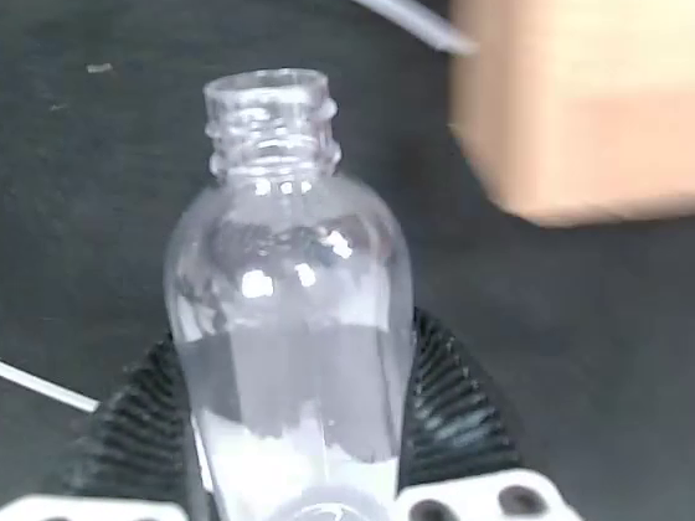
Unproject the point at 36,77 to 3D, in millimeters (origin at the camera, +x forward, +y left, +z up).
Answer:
(133, 74, 44)

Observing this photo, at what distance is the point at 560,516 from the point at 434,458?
2.0 centimetres

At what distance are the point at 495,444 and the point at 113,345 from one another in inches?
4.93

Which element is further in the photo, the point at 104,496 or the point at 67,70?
the point at 67,70

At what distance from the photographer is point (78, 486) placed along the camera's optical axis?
0.262 ft

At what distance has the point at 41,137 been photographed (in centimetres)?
14.0

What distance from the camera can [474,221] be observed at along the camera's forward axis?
0.521 ft

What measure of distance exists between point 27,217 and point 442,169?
0.112 metres

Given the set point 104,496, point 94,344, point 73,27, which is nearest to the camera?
point 104,496

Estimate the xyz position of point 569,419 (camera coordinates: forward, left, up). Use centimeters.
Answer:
(19.9, -7.7, -5.5)

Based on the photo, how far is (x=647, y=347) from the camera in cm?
18.7

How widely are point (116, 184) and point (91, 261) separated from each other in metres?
0.026

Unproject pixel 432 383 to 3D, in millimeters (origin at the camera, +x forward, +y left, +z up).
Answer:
(105, -16, -23)

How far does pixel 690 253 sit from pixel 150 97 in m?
0.158

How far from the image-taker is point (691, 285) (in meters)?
0.176

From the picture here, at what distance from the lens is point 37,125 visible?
13.8cm

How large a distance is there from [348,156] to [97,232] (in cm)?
7.2

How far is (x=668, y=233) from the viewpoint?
0.166 meters

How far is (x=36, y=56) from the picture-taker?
0.130 metres

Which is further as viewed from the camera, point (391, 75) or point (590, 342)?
point (590, 342)

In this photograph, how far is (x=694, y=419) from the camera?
0.207 m

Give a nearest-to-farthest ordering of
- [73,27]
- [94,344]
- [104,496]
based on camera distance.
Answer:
[104,496], [73,27], [94,344]

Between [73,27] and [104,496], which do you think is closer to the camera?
[104,496]
